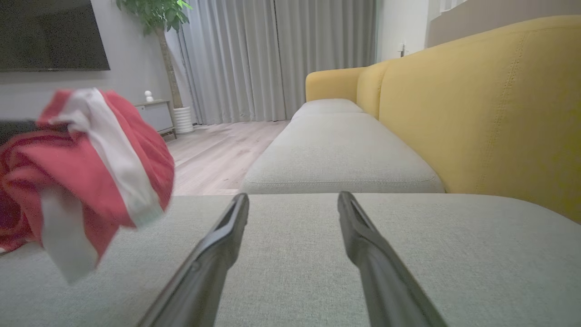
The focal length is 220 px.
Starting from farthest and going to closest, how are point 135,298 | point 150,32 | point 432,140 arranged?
point 150,32 > point 432,140 > point 135,298

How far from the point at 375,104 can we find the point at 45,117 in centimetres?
166.2

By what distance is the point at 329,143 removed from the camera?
30.72 inches

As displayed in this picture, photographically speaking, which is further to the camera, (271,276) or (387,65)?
(387,65)

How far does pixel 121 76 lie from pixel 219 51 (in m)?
1.513

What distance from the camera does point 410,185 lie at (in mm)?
554

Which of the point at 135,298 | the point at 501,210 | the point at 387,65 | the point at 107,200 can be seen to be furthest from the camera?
the point at 387,65

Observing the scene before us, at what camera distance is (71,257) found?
15.4 centimetres

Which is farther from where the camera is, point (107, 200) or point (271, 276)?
point (271, 276)

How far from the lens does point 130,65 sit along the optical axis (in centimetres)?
262.8

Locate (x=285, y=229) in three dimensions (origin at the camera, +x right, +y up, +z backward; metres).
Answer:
(-0.008, -0.069, -0.321)

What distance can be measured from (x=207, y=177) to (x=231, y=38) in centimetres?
279.5

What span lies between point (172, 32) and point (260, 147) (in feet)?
8.686

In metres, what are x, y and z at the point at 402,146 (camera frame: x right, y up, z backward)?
(0.379, 0.120, -0.761)

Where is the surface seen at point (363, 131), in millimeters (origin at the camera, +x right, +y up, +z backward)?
(303, 208, -934)

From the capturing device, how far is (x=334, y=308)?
20.8 cm

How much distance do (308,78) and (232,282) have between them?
9.211 feet

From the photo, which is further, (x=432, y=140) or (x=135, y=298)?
(x=432, y=140)

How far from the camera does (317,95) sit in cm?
270.3

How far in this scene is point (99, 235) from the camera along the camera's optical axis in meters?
0.167

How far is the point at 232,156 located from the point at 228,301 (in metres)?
1.892

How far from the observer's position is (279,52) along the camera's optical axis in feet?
11.021

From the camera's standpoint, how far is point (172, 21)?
2752 mm
